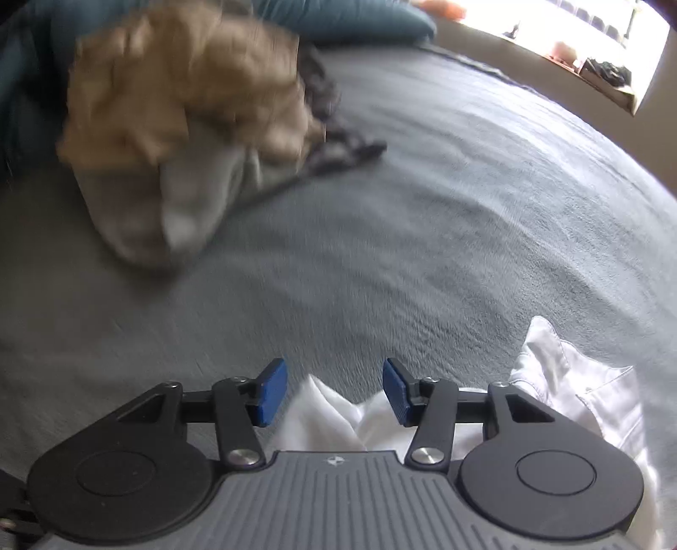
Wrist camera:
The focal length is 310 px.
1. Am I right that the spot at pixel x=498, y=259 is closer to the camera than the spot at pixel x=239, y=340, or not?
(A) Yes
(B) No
B
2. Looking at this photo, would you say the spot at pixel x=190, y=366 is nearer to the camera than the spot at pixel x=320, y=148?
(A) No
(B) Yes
B
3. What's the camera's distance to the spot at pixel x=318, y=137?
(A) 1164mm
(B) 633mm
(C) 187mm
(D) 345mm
D
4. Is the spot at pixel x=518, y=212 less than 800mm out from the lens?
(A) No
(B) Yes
B
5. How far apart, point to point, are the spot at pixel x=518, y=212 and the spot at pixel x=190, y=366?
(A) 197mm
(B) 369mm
B
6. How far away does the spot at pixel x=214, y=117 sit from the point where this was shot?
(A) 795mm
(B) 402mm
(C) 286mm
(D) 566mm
C
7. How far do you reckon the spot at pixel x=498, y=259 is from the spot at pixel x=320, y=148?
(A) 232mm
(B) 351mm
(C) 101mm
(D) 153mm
A
